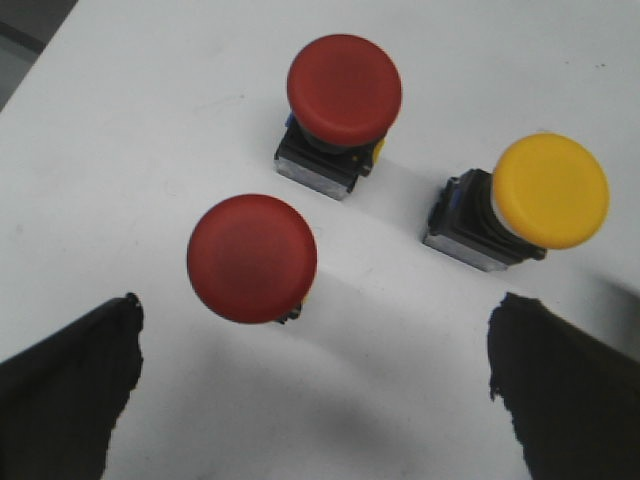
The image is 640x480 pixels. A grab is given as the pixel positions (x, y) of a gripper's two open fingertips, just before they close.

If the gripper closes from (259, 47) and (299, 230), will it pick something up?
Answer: No

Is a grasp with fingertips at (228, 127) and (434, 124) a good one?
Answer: Yes

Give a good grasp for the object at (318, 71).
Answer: [[256, 98], [409, 149]]

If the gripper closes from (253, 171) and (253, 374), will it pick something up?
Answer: Yes

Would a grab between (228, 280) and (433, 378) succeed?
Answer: No

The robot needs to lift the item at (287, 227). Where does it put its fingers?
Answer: [[166, 285], [337, 252]]

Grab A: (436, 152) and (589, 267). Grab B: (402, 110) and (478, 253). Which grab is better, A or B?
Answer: A

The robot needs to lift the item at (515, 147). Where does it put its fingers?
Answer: [[469, 140], [553, 284]]

